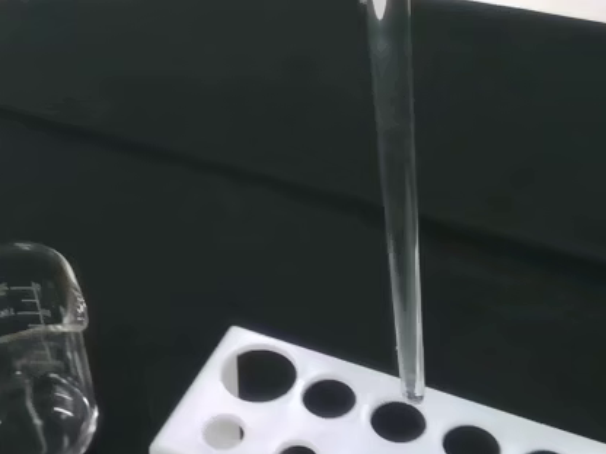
Pixel (316, 406) is how far from the camera? Use inches. Roughly is fine. Number only.
Answer:
15
I'd like the distance from the camera to pixel (561, 315). Use inches. Roughly is fine. Number only.
Answer:
21
What's the distance between pixel (139, 114) and pixel (449, 220)? Use inches. Roughly is fine. Number only.
Answer:
10
Out of pixel (40, 285) and pixel (523, 154), which one is the farther away?
Answer:
pixel (523, 154)
Estimate how far from the lens pixel (139, 114) is. Use inches. Roughly is fine. Number only.
Answer:
28
9.5 inches: is pixel (449, 220) farther than that from the camera?
Answer:
yes
Compute the depth of pixel (458, 313) in camera coordinates. Use inches. Roughly is fine. Number only.
Answer:
21
